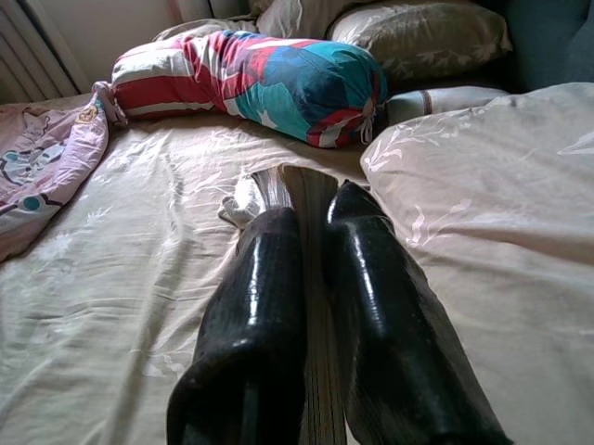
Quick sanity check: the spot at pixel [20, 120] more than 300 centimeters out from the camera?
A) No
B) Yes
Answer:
A
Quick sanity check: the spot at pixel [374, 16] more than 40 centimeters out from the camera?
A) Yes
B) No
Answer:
A
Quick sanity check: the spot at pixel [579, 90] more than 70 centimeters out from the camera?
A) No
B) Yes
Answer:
A
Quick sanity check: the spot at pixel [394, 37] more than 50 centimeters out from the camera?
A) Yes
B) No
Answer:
A
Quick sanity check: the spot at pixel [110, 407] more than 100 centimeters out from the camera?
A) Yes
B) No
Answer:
B
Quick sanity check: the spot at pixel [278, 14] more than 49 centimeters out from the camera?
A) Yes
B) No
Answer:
A
